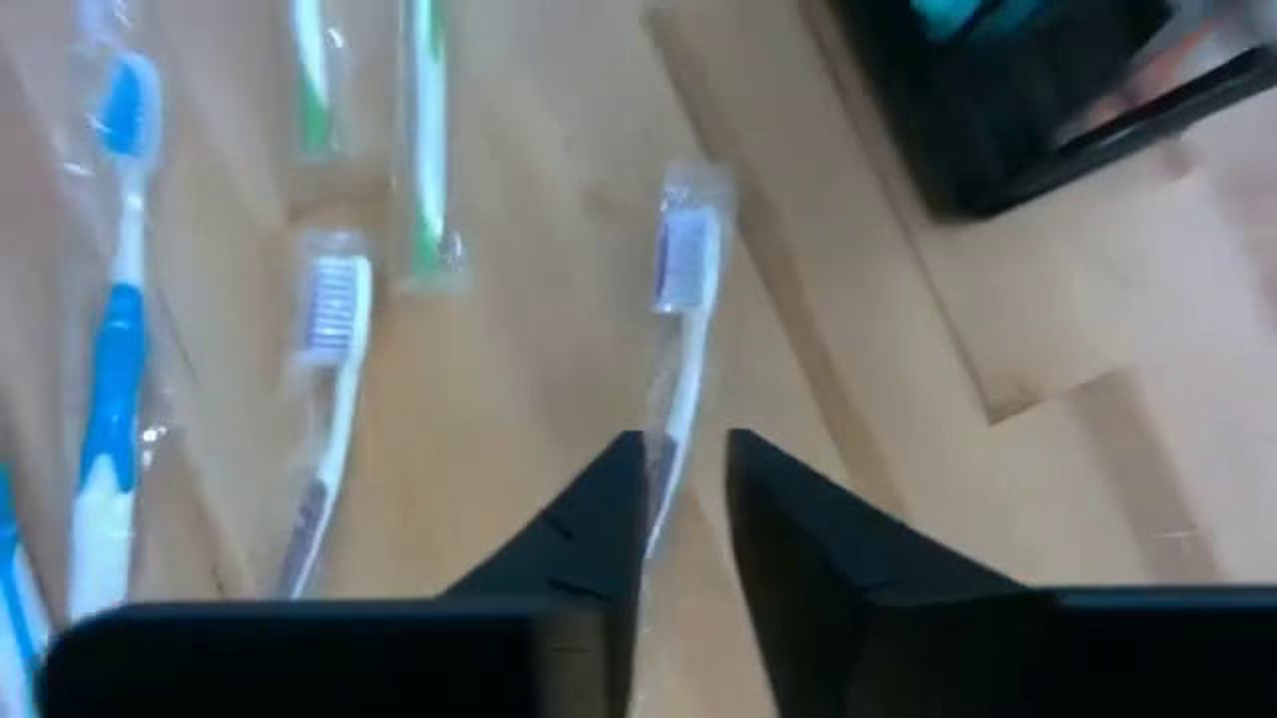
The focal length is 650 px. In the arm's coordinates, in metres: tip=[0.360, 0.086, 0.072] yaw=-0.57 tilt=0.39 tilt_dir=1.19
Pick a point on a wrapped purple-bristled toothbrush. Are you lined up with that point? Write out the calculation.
Wrapped purple-bristled toothbrush: pixel (679, 359)
Where the gripper would land: (691, 417)
Offset right in the picture ≈ -0.004 m
Offset up in the picture ≈ 0.019 m
Picture right, in the arm's axes = (cos(yaw), sin(yaw)) = (cos(-0.57), sin(-0.57)) = (0.842, -0.540)
Picture up, in the arm's axes = (-sin(yaw), cos(yaw)) = (0.540, 0.842)
Move = offset right × picture right + offset up × picture up = -0.004 × (0.842, -0.540) + 0.019 × (0.540, 0.842) = (0.007, 0.018) m
New position = tip + move = (0.360, 0.086) + (0.007, 0.018) = (0.367, 0.104) m
Distance to move = √(0.007² + 0.018²) = 0.019 m
Lined up (within 0.02 m)? 0.019 < 0.02, so yes
